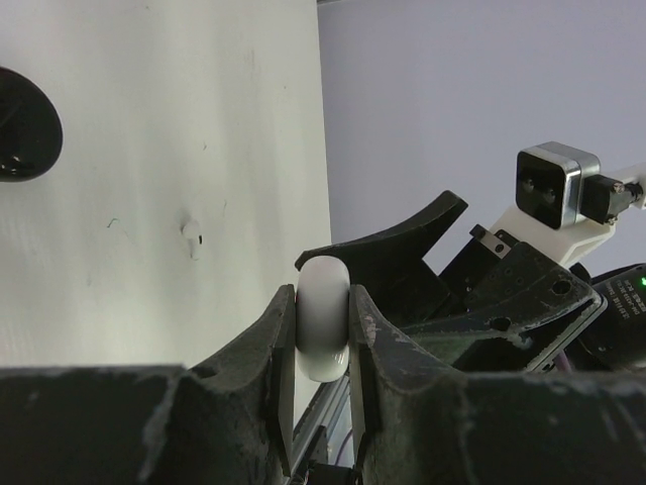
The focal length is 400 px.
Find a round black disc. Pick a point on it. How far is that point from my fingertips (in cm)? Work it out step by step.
Where the fingertips would meet: pixel (323, 292), depth ≈ 14.9 cm
Round black disc: pixel (30, 121), depth ≈ 17.5 cm
Ahead = object depth − fingertip depth = 17.5 − 14.9 = 2.6 cm
Right of the fingertips ≈ -13.2 cm
Down from the fingertips ≈ -7.3 cm
Distance = √(ahead² + right² + down²) = √(2.6² + (-13.2)² + (-7.3)²) = 15.3 cm
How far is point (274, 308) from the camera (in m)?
0.116
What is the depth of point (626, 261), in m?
0.663
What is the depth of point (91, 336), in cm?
22.5
